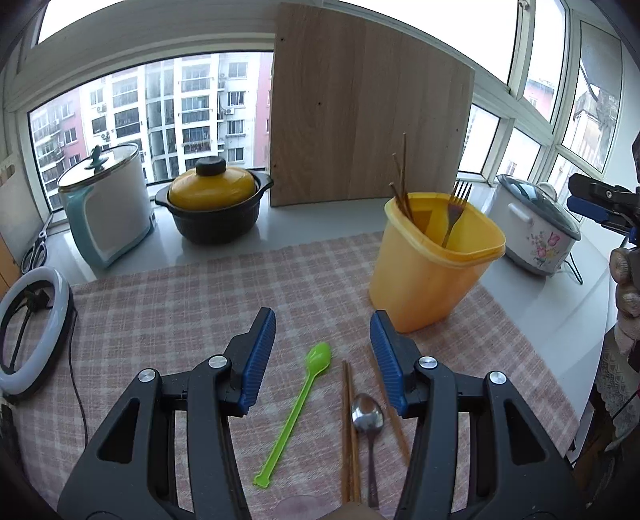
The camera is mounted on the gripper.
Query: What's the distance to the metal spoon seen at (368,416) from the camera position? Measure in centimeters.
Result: Approximately 19.9 centimetres
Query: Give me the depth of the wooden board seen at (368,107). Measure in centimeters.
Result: Approximately 43.4 centimetres
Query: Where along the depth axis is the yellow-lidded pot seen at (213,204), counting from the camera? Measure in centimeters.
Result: Approximately 32.4 centimetres
